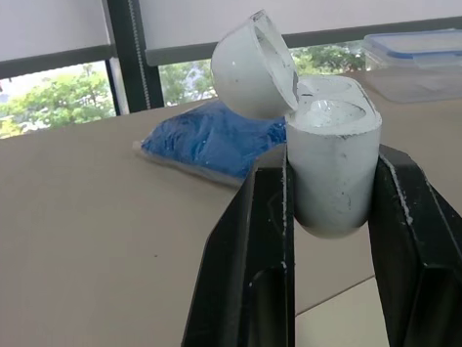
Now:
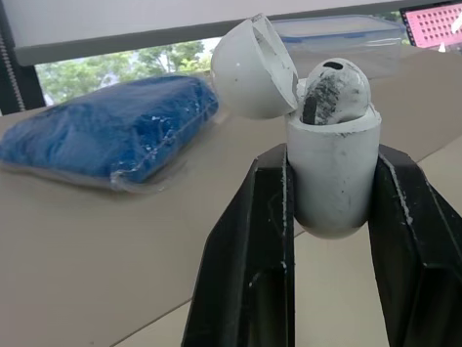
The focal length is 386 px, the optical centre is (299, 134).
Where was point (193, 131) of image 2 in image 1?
hidden
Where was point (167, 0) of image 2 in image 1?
[275, 9]
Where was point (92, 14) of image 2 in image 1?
[210, 21]
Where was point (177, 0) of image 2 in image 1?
[284, 9]
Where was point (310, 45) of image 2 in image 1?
[419, 60]
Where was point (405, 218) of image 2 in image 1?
on the gripper
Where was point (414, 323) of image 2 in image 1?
on the gripper
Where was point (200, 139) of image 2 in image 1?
hidden
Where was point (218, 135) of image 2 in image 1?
hidden
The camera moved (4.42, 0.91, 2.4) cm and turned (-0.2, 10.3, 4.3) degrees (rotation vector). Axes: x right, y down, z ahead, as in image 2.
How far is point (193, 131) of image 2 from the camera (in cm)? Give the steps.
Match in image 1: hidden, so can't triangulate
Estimated depth ≈ 36.2 cm
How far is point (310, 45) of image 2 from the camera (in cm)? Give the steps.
Match in image 1: (419, 60)
Lens distortion: small
Without the rotation = (419, 60) rotated by (0.2, -10.3, -4.3) degrees = (341, 55)
Parallax in x = 341 - 310 = 31 px
Pixels from centre = 341 - 299 = 42 px
Depth = (focal length × move right - pixels from centre × move ahead) / parallax = (386 × 4.42 - 42 × 2.4) / 31 = (1706.12 - 100.8) / 31 = 1605.32 / 31 = 51.8 cm
